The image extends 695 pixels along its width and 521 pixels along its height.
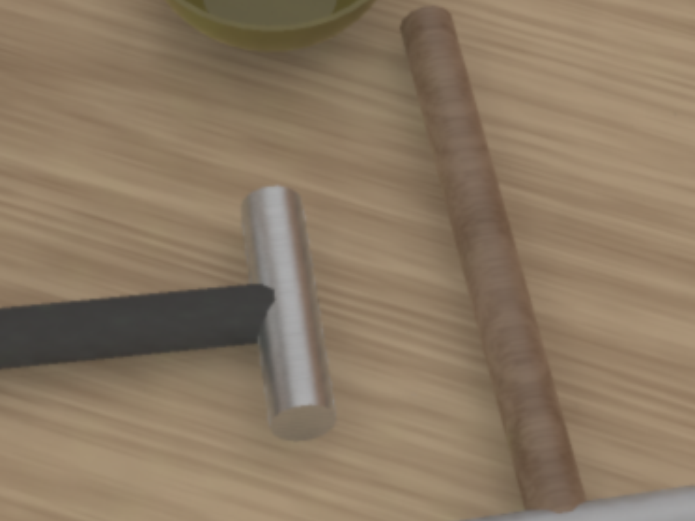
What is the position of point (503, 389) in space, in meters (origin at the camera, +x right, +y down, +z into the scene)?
(0.063, 0.052, 0.914)

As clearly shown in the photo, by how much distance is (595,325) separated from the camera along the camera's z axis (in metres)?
0.958

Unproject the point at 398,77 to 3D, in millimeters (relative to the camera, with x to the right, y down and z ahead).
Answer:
(23, -84, 1037)

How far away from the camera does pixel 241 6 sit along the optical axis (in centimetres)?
105.4

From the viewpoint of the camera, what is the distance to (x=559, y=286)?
3.182 ft

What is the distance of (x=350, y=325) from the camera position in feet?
3.133

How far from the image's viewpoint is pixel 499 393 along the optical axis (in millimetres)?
916

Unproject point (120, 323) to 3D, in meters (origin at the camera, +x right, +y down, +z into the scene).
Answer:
(-0.091, 0.025, 0.923)

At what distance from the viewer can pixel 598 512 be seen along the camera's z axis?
875mm

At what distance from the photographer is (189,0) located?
3.434ft

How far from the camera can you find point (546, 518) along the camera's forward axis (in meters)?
0.873

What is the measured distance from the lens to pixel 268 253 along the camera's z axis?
0.945 meters
